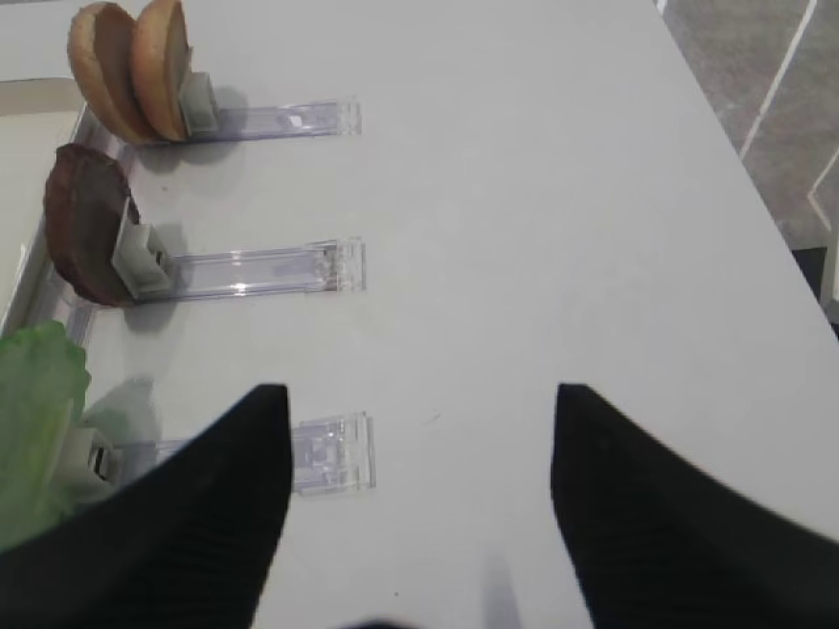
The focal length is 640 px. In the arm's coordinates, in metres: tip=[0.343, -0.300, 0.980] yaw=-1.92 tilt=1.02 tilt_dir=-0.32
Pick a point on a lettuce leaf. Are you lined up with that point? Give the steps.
Lettuce leaf: pixel (38, 419)
Spot straight below the gripper: below the image
Offset right in the image ~ -0.173 m
Offset up in the image ~ 0.071 m
Image right, in the arm's axes = (cos(yaw), sin(yaw)) = (cos(-1.92), sin(-1.92)) = (-0.342, -0.940)
Image up, in the arm's axes = (-sin(yaw), cos(yaw)) = (0.940, -0.342)
Move = offset right * image right + offset up * image up = -0.173 * (-0.342, -0.940) + 0.071 * (0.940, -0.342) = (0.126, 0.138) m
New position = tip + move = (0.343, -0.300) + (0.126, 0.138) = (0.469, -0.162) m
Distance to move = sqrt(0.126**2 + 0.138**2) = 0.187 m
Lined up (within 0.02 m)? 0.187 >= 0.02, so no
